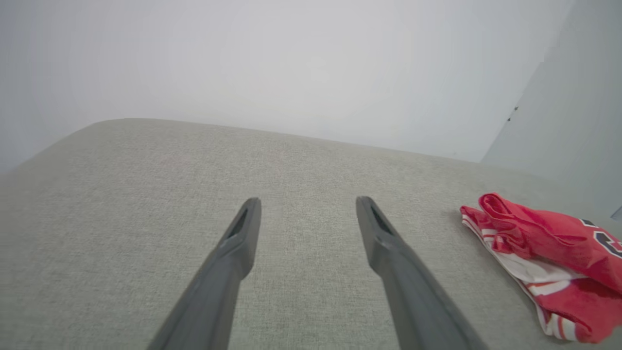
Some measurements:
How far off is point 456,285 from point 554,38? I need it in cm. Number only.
77.5
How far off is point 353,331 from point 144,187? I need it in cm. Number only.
27.3
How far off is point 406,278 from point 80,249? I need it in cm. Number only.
27.4
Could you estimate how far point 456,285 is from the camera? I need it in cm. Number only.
23.7
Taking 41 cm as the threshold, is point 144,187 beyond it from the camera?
No.
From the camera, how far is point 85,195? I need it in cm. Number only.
26.0
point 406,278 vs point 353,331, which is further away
point 353,331
